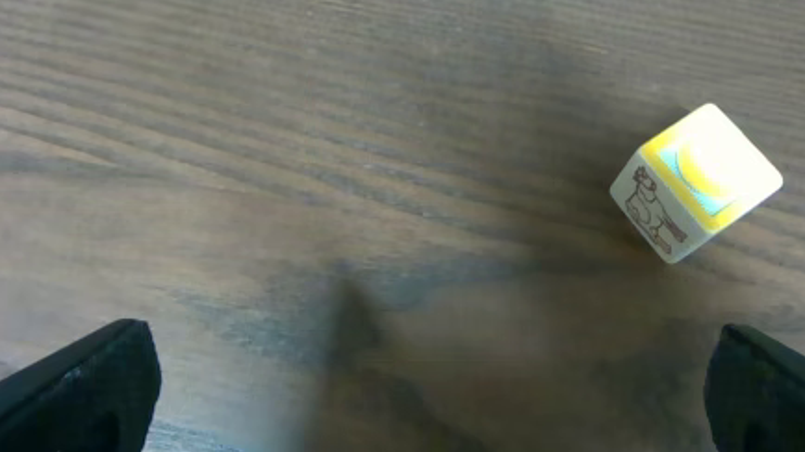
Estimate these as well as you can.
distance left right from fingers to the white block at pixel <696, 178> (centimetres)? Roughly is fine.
7 cm to the right
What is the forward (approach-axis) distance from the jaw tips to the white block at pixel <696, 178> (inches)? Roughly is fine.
3 in
